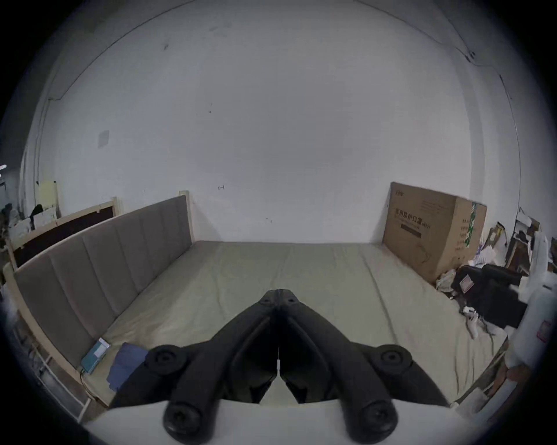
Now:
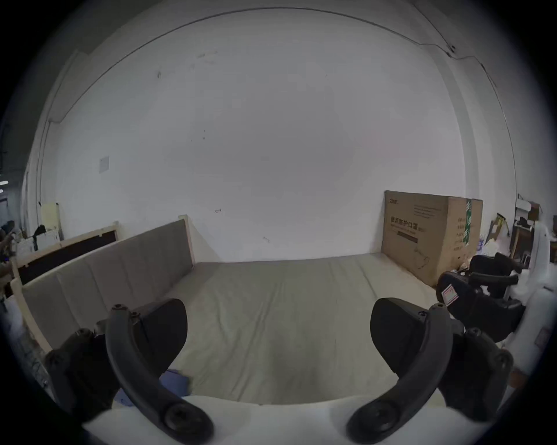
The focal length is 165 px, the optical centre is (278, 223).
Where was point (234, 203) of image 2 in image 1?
[239, 181]
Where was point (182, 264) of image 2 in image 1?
[181, 242]
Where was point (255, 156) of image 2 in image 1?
[263, 134]
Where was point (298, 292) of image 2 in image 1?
[300, 276]
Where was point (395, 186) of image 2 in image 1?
[402, 179]
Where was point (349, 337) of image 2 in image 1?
[350, 325]
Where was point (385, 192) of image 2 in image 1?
[392, 183]
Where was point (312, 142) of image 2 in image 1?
[323, 125]
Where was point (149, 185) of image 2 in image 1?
[150, 159]
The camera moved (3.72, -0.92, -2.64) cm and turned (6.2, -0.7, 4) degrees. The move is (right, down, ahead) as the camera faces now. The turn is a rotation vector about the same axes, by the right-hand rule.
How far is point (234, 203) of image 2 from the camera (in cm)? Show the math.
Same point in image 1: (239, 181)
Lens distortion: small
Corrected for the turn = (239, 181) rotated by (-6.2, 0.7, -4) degrees = (240, 202)
Shift in x = 240 - 234 = 6 px, too small to triangulate
Estimated depth ≈ 109.9 cm
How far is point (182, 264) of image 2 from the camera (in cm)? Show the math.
Same point in image 1: (181, 242)
Lens distortion: too large to triangulate
Estimated depth ≈ 95.4 cm
